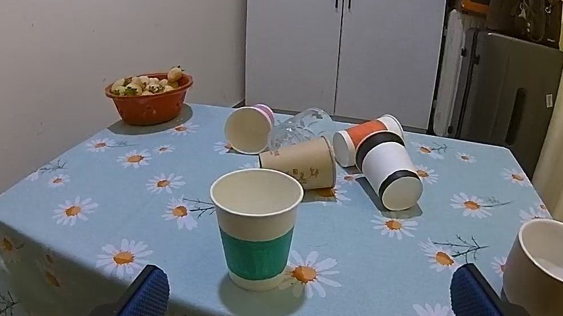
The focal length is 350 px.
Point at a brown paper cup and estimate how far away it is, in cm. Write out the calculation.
Position in the image: (309, 160)
Opposite edges: (292, 145), (305, 189)
Span in the image = sqrt((305 - 292)^2 + (189 - 145)^2) = 46 px
Physical span ≈ 5.6 cm
Distance = focal length * physical span / span in the image = 350 * 5.6 / 46 = 42.6 cm
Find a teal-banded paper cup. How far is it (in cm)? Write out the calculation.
Position in the image: (255, 204)
Opposite edges: (235, 283), (262, 168)
Span in the image = sqrt((262 - 235)^2 + (283 - 168)^2) = 118 px
Physical span ≈ 10.6 cm
Distance = focal length * physical span / span in the image = 350 * 10.6 / 118 = 31.4 cm
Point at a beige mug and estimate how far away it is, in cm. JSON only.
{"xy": [532, 273], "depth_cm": 24.3}
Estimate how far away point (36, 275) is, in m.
0.35
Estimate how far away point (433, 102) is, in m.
1.73
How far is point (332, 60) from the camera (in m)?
1.75
